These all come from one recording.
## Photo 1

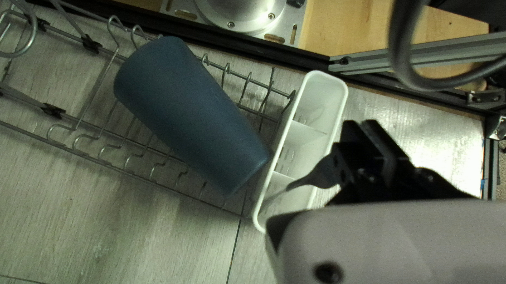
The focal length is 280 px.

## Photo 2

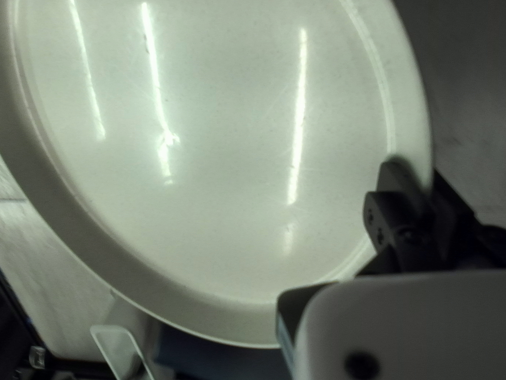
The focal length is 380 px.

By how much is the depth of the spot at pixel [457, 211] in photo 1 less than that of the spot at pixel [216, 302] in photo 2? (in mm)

162mm.

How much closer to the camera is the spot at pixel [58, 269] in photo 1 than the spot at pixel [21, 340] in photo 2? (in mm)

306mm.

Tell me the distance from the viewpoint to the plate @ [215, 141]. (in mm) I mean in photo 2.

About 204mm.

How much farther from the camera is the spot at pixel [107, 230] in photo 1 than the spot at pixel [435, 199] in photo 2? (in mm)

185mm.

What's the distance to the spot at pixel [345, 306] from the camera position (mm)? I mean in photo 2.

About 78mm.

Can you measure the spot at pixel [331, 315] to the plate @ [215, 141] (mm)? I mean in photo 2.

About 142mm.

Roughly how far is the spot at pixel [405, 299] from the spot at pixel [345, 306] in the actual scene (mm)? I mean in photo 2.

About 13mm.

